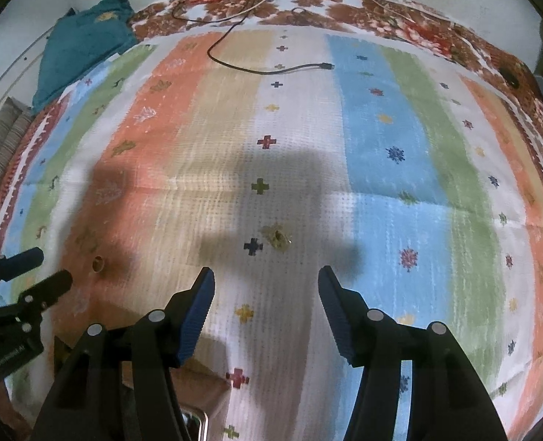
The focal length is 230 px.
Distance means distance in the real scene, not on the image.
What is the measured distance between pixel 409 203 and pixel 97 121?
18.04 inches

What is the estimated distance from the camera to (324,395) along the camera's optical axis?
0.136 m

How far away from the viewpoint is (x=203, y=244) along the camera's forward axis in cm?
19.2

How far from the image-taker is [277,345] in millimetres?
157

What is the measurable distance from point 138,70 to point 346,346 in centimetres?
52.4

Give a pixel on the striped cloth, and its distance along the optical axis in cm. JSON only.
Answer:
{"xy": [381, 142], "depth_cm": 22.1}

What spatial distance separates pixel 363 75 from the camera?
276 millimetres

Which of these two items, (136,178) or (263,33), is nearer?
(136,178)

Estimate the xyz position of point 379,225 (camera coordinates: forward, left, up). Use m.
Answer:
(0.184, -0.096, -0.005)

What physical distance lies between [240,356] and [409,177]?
0.232 m

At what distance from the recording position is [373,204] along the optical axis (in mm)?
191

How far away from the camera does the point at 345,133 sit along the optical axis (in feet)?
0.746

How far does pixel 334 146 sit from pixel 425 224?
123 mm

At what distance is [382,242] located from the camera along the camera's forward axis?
0.179 metres

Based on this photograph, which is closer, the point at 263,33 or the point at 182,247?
the point at 182,247

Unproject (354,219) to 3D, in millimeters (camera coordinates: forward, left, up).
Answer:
(187, -72, 1)

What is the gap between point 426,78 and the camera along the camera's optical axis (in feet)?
0.944

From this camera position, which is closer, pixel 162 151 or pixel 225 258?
pixel 225 258
